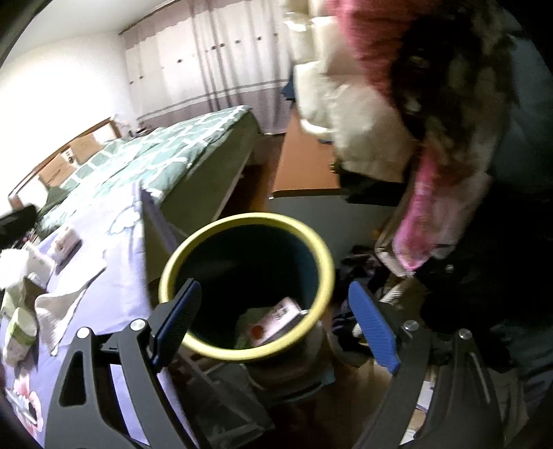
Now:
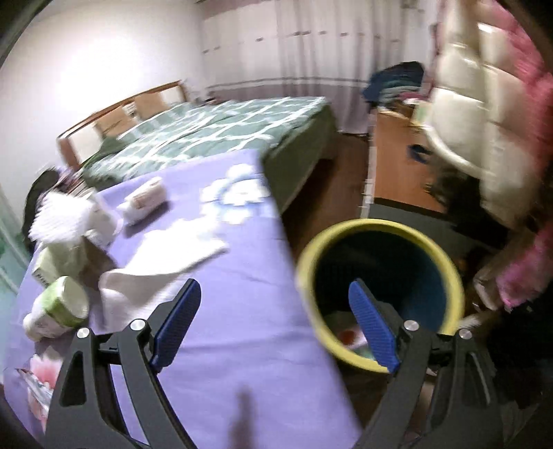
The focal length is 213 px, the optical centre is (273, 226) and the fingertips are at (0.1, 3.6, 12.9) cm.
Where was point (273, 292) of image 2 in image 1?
[124, 293]
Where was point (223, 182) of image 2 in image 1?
[114, 215]
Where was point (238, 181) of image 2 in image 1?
[122, 211]
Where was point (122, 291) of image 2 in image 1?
[49, 308]
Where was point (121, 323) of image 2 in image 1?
[50, 332]
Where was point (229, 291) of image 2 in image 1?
[101, 297]
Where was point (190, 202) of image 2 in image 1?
[93, 237]
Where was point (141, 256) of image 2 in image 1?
[60, 284]
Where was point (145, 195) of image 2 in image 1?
[62, 238]
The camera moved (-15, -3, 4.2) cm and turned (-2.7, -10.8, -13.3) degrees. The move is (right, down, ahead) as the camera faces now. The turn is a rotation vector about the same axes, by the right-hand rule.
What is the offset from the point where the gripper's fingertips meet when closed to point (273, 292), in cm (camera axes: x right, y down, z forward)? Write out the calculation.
Same point in image 1: (124, 293)
Lens distortion: too large to triangulate
Depth ≈ 18.9 cm
Right of the camera ≈ 0.0 cm
Down from the camera ≈ 6.1 cm
Offset = (right, down, depth) − fingertips = (0.0, 6.1, 18.9) − (0.1, 3.6, 12.9) = (-0.1, 2.5, 6.0) cm
Is that point where the fingertips would close? no
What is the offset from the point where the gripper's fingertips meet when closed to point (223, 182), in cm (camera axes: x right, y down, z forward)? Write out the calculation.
Same point in image 1: (114, 215)
Lens distortion: too large to triangulate
Depth ≈ 33.5 cm
Right of the camera ≈ -8.2 cm
Down from the camera ≈ -7.1 cm
Offset = (right, down, depth) − fingertips = (-8.2, -7.1, 33.5) − (0.1, 3.6, 12.9) = (-8.3, -10.7, 20.6) cm
Is that point where the fingertips would close? no
